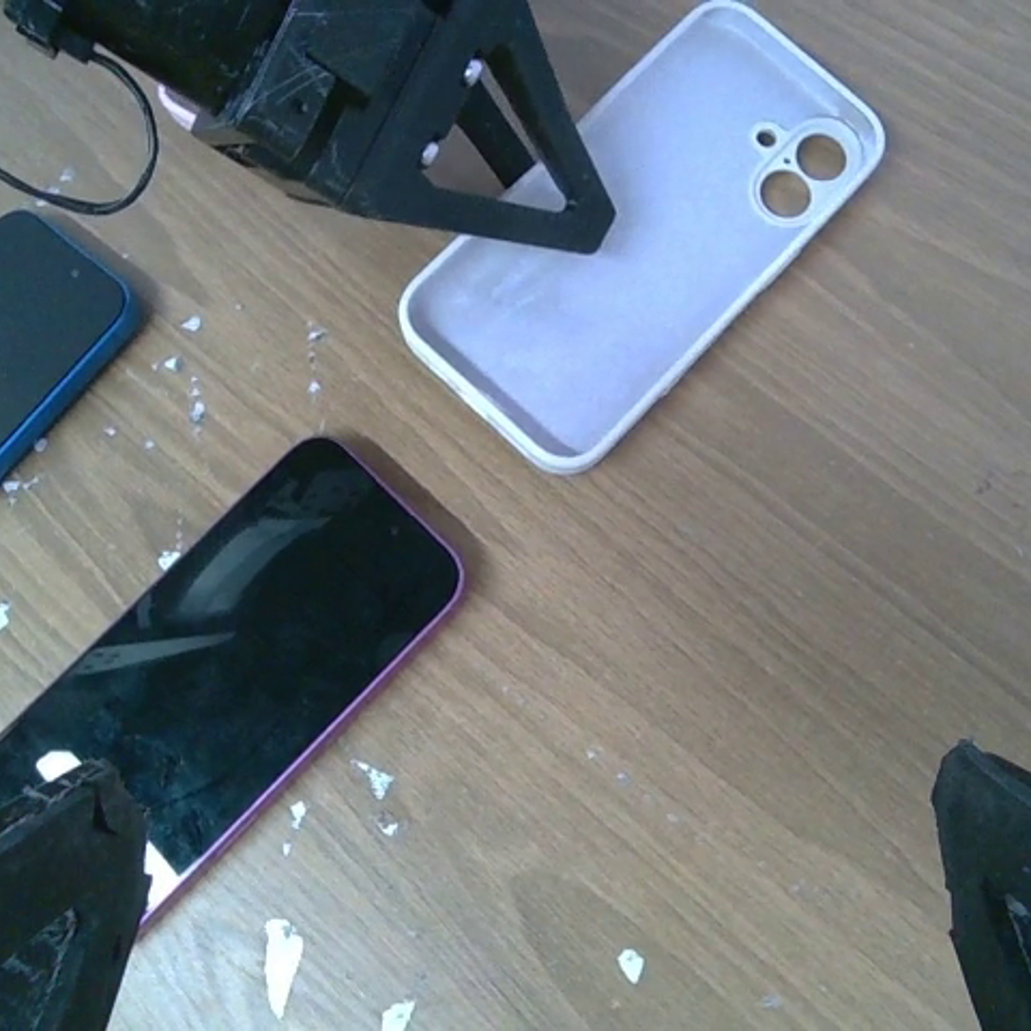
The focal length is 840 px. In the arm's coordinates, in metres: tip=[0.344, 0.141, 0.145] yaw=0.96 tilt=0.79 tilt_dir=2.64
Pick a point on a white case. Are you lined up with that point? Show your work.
White case: pixel (555, 342)
Going straight down, the gripper lands at: (596, 802)
Gap right in the picture ~ -0.008 m
Gap up in the picture ~ 0.134 m
Picture right, in the arm's axes = (cos(yaw), sin(yaw)) = (cos(0.96), sin(0.96)) = (0.574, 0.819)
Picture up, in the arm's axes = (-sin(yaw), cos(yaw)) = (-0.819, 0.574)
Move = gap right * picture right + gap up * picture up = -0.008 * (0.574, 0.819) + 0.134 * (-0.819, 0.574) = (-0.114, 0.070) m
Goal = tip + move = (0.344, 0.141) + (-0.114, 0.070) = (0.230, 0.211) m
Distance to move = sqrt((-0.114)**2 + 0.070**2) = 0.134 m
Lined up (within 0.02 m)? 0.134 >= 0.02, so no
